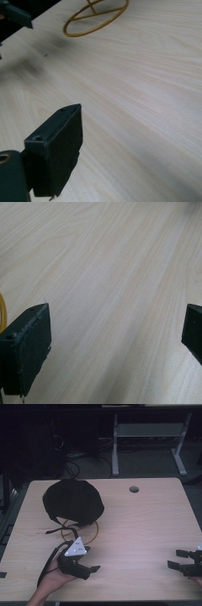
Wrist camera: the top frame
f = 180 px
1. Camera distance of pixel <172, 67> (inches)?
7.7 inches.
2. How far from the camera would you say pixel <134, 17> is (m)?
0.318 meters.
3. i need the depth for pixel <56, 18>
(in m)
0.533 meters.
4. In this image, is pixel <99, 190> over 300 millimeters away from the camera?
No.
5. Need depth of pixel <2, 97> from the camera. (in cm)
35.1 centimeters.
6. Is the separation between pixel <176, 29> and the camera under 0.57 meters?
Yes.
